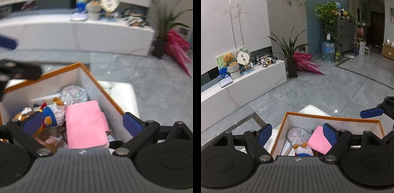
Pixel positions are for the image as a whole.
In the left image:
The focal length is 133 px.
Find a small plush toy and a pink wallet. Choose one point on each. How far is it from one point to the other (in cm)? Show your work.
Small plush toy: at (51, 114), depth ≈ 25.2 cm
Pink wallet: at (85, 122), depth ≈ 24.1 cm
Offset across the image ≈ 6.8 cm
Depth offset = 25.2 - 24.1 = 1.1 cm
Distance = √(offset across the image² + depth offset²) = √(6.8² + 1.1²) = 6.9 cm
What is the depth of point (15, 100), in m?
0.280
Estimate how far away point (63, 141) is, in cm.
25.1
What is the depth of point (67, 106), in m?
0.277
